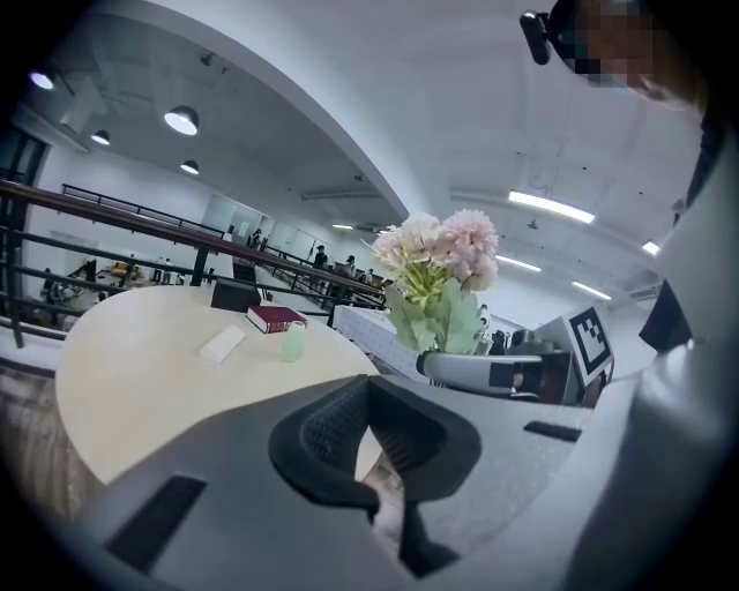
For this image, determine the depth of the point at (308, 247). 5.3 m
Report the depth value at the point at (233, 237). 4.2 m
Would you say the point at (316, 367) or the point at (520, 199) is farther from the camera? the point at (520, 199)
Pick the nearer of the point at (301, 338) and the point at (346, 167). the point at (301, 338)
the point at (418, 224) further than 0.1 m from cam
Return a boolean. true
Distance, the point at (301, 338) to the point at (308, 247)? 5.4 m
What is the Euclidean distance between the point at (346, 167) and the point at (316, 367)? 3.8 m
